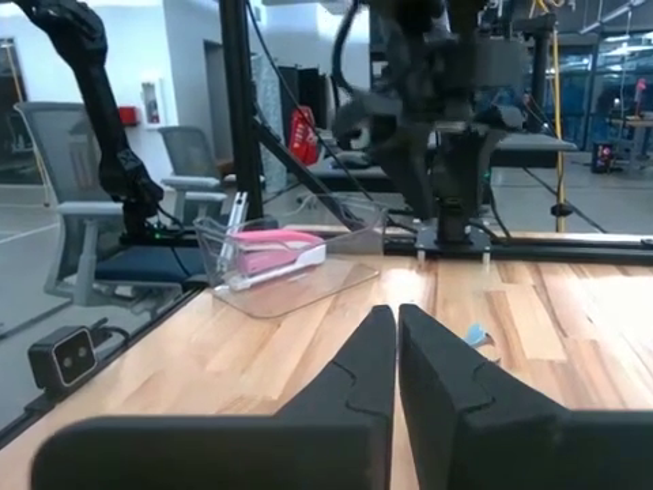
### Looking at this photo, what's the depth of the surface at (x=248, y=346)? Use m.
Roughly 0.493 metres

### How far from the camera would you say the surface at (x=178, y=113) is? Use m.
Roughly 5.113 metres

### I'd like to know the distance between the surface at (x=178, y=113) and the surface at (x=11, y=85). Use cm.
Roughly 151.5 centimetres

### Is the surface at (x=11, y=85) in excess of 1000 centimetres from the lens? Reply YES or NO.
NO

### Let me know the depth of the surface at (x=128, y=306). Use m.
Roughly 1.690 metres

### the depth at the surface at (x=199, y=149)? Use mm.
Roughly 2401 millimetres

